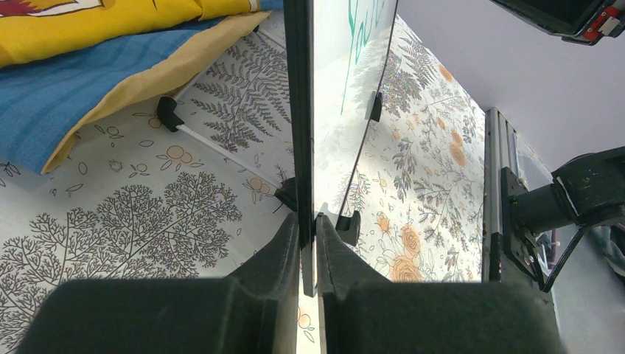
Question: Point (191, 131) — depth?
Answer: ~22.6 cm.

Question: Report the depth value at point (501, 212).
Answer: ~46.2 cm.

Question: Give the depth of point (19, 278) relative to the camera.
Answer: ~14.2 cm.

